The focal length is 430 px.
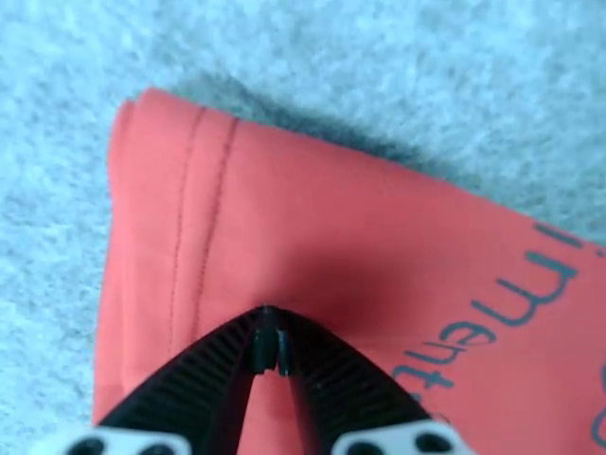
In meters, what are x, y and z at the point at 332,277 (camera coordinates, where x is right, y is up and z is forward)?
(0.012, -0.016, 0.126)

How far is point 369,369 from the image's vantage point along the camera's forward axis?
96mm

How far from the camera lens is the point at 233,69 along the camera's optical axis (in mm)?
111

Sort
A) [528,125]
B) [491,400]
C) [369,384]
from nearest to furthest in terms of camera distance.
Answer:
[369,384] → [528,125] → [491,400]

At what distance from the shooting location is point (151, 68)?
112mm

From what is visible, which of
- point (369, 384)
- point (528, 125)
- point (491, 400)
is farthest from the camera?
point (491, 400)

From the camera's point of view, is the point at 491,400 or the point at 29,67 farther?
the point at 491,400

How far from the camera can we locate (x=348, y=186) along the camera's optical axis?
11.2 cm

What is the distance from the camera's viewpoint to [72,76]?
0.376 feet

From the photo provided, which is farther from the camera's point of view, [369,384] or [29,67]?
[29,67]

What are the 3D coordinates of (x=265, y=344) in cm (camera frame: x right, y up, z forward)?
(-0.7, -3.1, 11.2)

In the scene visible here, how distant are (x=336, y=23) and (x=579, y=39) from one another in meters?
0.056

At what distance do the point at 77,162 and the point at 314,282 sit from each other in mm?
79

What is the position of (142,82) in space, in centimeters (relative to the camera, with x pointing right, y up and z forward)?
(-3.9, 3.7, 11.4)

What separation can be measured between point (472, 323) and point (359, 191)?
5.7 centimetres

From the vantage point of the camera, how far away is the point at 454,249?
0.120 meters

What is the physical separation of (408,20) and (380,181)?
0.038 metres

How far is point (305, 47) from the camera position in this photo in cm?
10.6

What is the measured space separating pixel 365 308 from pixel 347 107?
2.34 inches

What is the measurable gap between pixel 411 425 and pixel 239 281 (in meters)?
0.066

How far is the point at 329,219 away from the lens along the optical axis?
117 mm

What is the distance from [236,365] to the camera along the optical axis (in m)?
0.099
